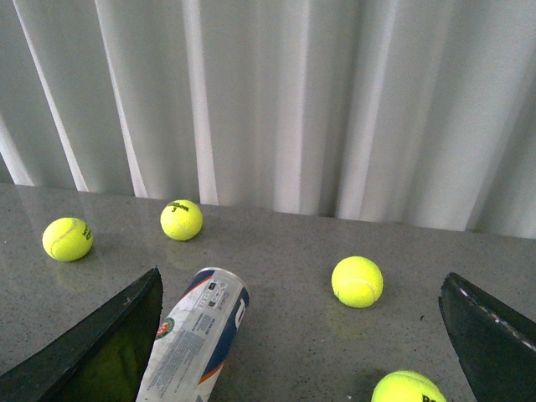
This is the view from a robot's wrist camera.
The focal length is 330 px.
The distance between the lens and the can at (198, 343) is 310 mm.
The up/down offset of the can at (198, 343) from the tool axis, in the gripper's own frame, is 197 mm down.
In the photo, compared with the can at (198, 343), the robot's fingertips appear higher.
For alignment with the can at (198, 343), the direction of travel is left.
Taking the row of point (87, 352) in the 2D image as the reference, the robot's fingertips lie above it.
